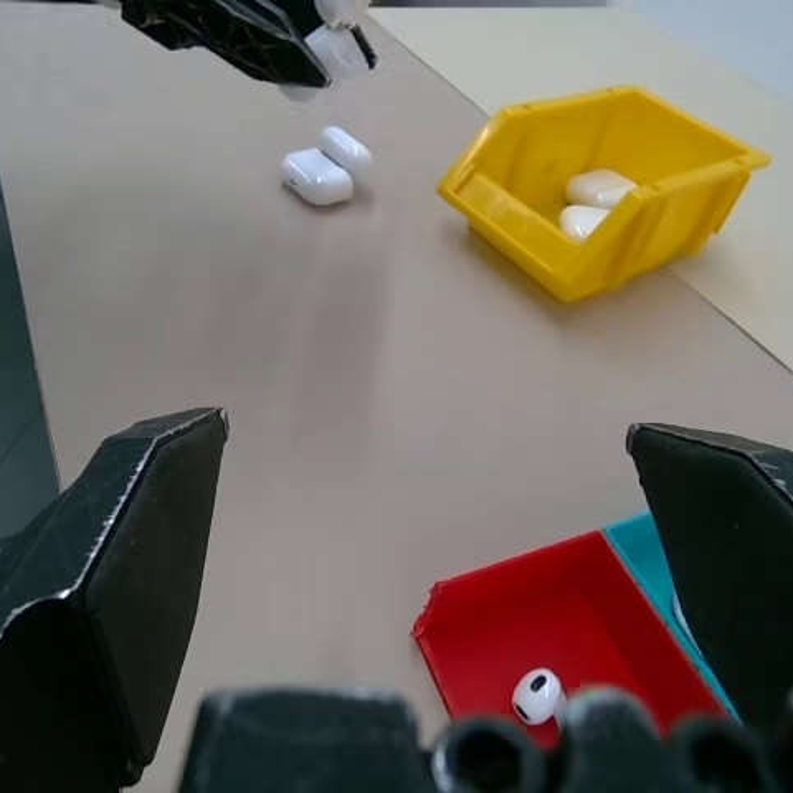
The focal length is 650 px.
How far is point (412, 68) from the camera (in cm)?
61.4
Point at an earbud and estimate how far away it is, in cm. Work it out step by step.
Location: (539, 693)
Opposite edges: (519, 715), (556, 678)
Size in the image = sqrt((556 - 519)**2 + (715 - 678)**2) = 52 px
True size ~ 1.8 cm
Depth = focal length * true size / size in the image = 650 * 1.8 / 52 = 22.5 cm
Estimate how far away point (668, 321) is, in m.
0.382
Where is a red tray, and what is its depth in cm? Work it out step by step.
Location: (562, 607)
Opposite edges: (440, 692), (662, 621)
Size in the image = sqrt((662 - 440)**2 + (692 - 621)**2) = 233 px
True size ~ 8.0 cm
Depth = focal length * true size / size in the image = 650 * 8.0 / 233 = 22.3 cm
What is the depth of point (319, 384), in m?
0.311
